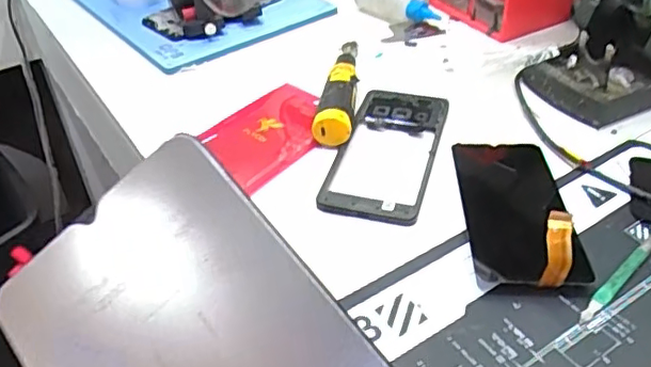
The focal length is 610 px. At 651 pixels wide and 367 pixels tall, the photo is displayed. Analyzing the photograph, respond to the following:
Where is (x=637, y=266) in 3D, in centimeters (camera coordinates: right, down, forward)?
(19.8, 5.3, 39.0)

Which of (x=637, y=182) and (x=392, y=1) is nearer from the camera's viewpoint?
(x=637, y=182)

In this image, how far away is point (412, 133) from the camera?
0.520m

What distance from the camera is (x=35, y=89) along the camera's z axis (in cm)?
88.6

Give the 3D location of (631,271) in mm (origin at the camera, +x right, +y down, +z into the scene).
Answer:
(193, 55, 386)

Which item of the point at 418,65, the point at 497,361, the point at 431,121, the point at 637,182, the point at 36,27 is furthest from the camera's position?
the point at 36,27

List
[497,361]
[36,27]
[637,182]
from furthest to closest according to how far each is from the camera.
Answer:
[36,27]
[637,182]
[497,361]

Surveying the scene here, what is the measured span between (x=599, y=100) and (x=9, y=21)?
719 mm

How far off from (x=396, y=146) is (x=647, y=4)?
0.232 meters

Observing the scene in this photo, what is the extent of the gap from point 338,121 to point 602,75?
0.795 feet

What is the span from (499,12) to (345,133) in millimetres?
255

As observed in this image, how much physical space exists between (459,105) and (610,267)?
20.9 cm

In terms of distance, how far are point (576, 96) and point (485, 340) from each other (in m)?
0.255

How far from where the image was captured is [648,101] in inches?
20.65

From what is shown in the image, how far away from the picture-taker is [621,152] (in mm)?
479

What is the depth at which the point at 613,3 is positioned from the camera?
54.9cm

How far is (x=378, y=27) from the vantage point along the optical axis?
67.5 centimetres

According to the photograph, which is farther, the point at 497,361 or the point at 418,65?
the point at 418,65

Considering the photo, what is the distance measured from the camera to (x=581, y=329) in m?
0.357

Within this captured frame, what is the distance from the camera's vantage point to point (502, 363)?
34.2 centimetres

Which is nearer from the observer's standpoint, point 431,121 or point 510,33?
point 431,121

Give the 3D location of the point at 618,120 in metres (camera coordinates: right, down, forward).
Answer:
(0.245, -0.053, 0.513)

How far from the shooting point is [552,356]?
34.5 cm
